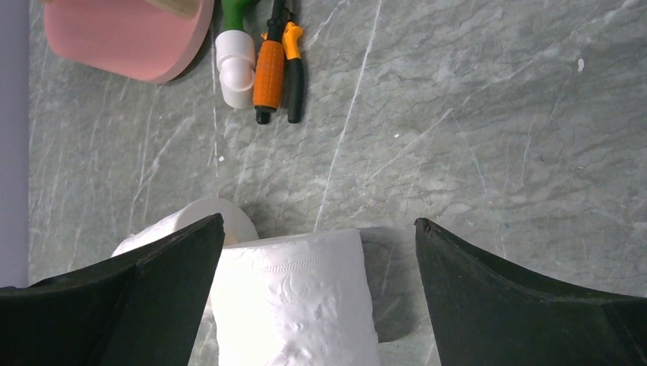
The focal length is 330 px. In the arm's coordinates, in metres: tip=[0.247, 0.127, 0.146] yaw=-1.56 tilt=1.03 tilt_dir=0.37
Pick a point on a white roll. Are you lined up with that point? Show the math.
White roll: at (293, 306)
Going straight down, the gripper lands at: (410, 213)
Error right in the image: about -0.042 m
Error up in the image: about -0.054 m
Image right, in the arm's axes = (cos(yaw), sin(yaw)) = (cos(-1.56), sin(-1.56)) = (0.011, -1.000)
Image up, in the arm's axes = (-sin(yaw), cos(yaw)) = (1.000, 0.011)
Move = error right * image right + error up * image up = -0.042 * (0.011, -1.000) + (-0.054) * (1.000, 0.011) = (-0.054, 0.041) m
Target = tip + move = (0.247, 0.127) + (-0.054, 0.041) = (0.193, 0.168) m
Length of the move = sqrt((-0.054)^2 + 0.041^2) = 0.068 m
Lined up (within 0.02 m)? 0.068 >= 0.02, so no
